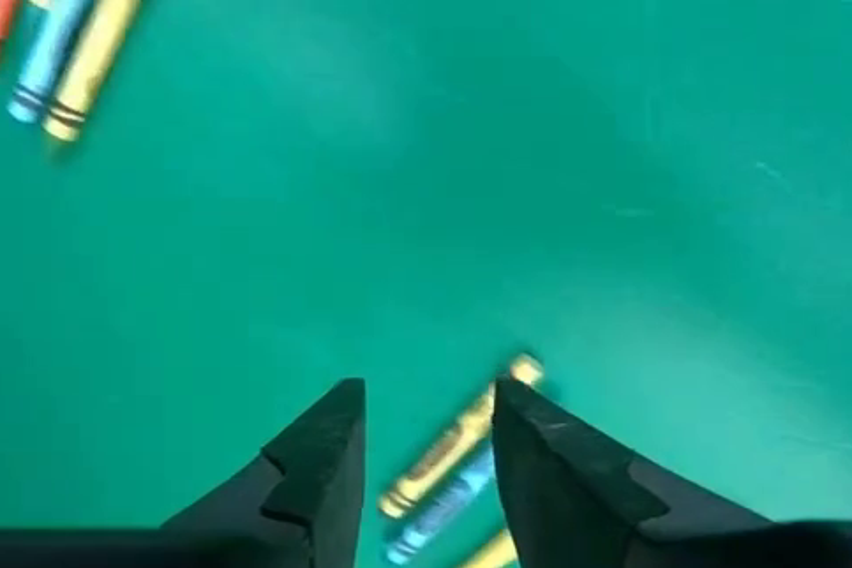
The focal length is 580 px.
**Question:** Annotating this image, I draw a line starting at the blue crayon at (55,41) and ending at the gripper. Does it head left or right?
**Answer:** Right.

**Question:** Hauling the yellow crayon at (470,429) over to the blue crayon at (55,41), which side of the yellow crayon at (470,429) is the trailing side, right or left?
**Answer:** Right.

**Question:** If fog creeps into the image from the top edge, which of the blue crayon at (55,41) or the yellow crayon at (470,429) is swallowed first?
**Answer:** The blue crayon.

